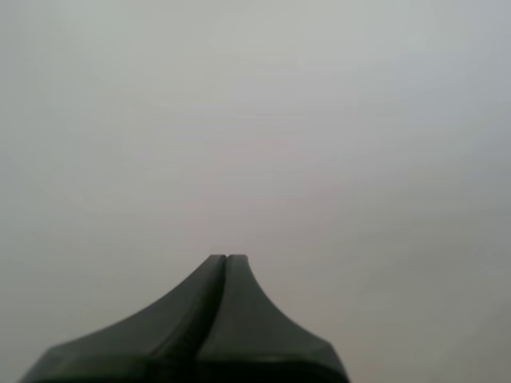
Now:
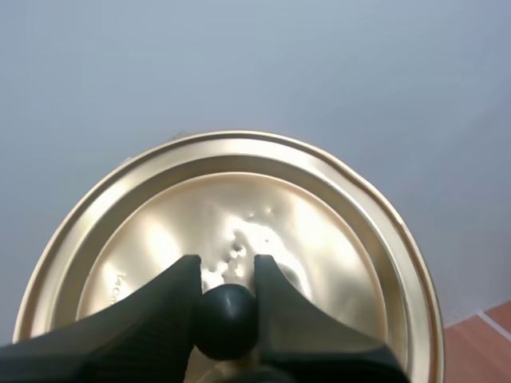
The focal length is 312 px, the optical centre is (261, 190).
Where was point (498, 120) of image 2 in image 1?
out of view
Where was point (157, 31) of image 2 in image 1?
[277, 191]
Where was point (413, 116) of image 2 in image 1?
[477, 252]
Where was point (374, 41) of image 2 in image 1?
[434, 195]
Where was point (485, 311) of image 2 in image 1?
out of view
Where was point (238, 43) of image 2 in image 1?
[329, 198]
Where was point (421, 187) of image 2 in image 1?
[497, 317]
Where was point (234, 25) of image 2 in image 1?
[327, 187]
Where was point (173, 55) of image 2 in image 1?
[285, 206]
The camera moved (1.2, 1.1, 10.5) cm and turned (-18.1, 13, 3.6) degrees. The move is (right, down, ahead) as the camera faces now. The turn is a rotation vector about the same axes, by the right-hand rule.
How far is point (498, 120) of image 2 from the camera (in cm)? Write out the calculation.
Same point in image 1: out of view, so can't triangulate
Depth by eye ~ 36.7 cm
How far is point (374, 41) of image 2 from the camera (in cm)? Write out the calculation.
Same point in image 1: (434, 195)
Lens distortion: small
Corrected for the turn = (434, 195) rotated by (18.1, -13, -3.6) degrees = (353, 89)
Parallax in y = 89 - 41 = 48 px
Pixels from centre = 89 - 190 = -101 px
Depth = (focal length * move down - pixels from centre * move ahead) / parallax = (312 * 1.1 - (-101) * 10.5) / 48 = (343.2 - (-1060.5)) / 48 = 1403.7 / 48 = 29.2 cm
